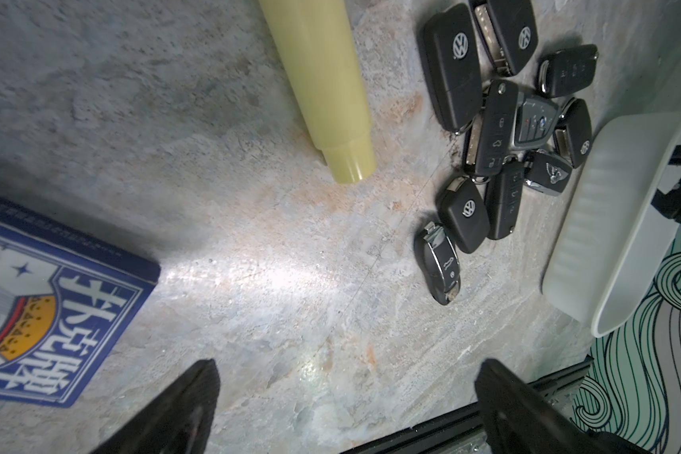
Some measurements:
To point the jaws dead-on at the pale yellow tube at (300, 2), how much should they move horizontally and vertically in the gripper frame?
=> left by 0.016 m, up by 0.110 m
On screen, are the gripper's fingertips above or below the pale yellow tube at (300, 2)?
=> below
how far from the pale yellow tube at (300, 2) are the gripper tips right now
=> 0.125 m
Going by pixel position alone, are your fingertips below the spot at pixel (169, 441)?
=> no
